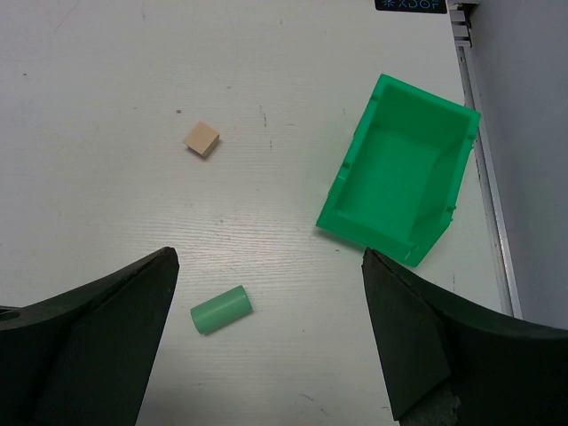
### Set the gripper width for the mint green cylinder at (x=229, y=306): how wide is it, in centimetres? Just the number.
3.1

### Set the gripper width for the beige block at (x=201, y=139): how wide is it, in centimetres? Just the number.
3.4

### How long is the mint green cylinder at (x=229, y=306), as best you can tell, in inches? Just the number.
2.3

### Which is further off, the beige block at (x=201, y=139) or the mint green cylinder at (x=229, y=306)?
beige block

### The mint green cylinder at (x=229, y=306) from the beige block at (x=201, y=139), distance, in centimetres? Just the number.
20.0

